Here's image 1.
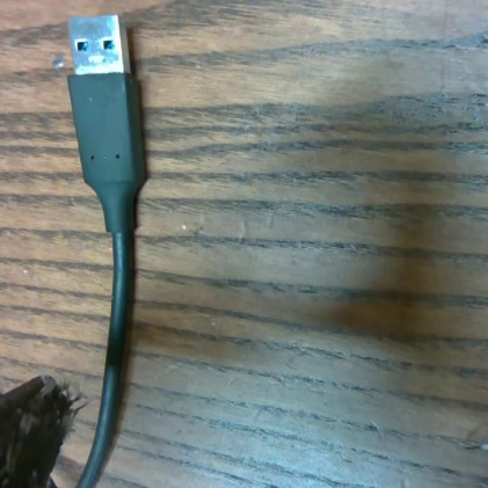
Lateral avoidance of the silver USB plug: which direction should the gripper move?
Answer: right
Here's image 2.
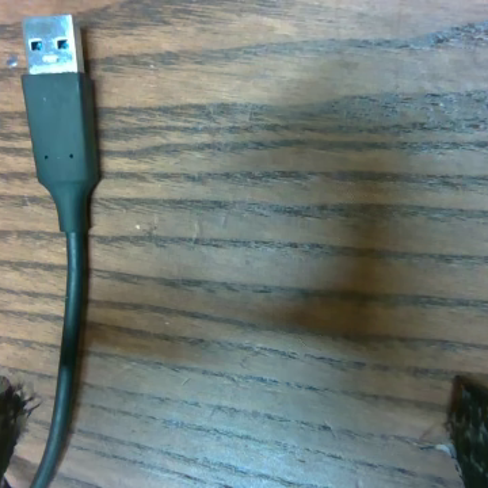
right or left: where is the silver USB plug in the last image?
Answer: left
